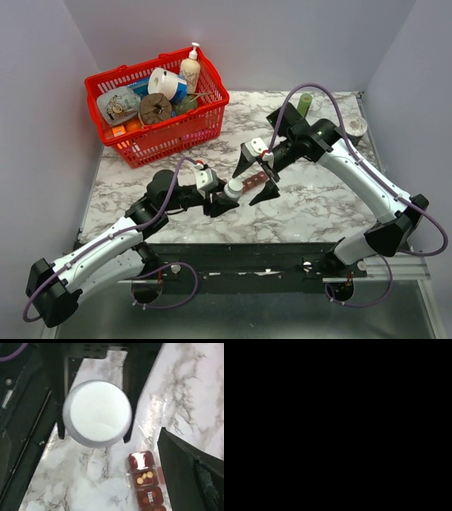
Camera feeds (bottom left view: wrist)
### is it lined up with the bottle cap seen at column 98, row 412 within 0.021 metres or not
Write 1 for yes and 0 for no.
1

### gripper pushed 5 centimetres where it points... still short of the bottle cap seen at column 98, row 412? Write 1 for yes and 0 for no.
0

